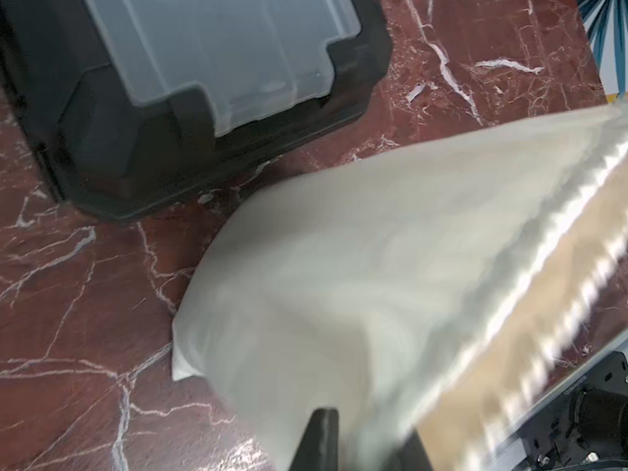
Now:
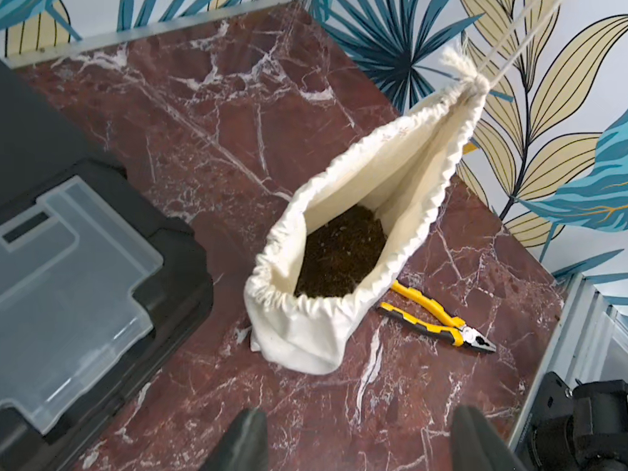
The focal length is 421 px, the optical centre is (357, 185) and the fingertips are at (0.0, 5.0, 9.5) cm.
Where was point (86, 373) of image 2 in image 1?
[266, 100]
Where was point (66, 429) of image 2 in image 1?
[228, 145]
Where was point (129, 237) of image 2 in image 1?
out of view
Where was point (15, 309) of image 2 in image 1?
[223, 1]
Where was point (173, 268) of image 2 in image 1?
[368, 43]
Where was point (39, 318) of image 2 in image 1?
[241, 22]
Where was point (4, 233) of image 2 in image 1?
out of view
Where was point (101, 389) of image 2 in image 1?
[265, 127]
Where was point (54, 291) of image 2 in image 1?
[261, 2]
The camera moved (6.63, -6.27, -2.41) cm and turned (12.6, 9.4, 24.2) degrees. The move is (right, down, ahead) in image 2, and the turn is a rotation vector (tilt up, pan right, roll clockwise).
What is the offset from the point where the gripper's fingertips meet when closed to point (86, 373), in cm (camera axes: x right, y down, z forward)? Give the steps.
In image 1: (266, 100)
Lens distortion: small, but non-square pixels can throw off triangulation
Estimated depth ≈ 23.1 cm
Right of the camera ≈ -14.9 cm
Down from the camera ≈ 9.7 cm
From the fingertips = (right, down, depth) − fingertips = (-14.9, 9.7, 23.1) − (0.0, 5.0, 9.5) = (-14.9, 4.7, 13.6) cm
Would the fingertips close on that exact spot? no
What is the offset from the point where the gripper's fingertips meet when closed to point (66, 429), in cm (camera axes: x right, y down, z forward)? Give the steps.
In image 1: (228, 145)
Lens distortion: small, but non-square pixels can throw off triangulation
Estimated depth ≈ 23.6 cm
Right of the camera ≈ -16.4 cm
Down from the camera ≈ 12.8 cm
From the fingertips = (right, down, depth) − fingertips = (-16.4, 12.8, 23.6) − (0.0, 5.0, 9.5) = (-16.4, 7.8, 14.1) cm
Would the fingertips close on that exact spot? no
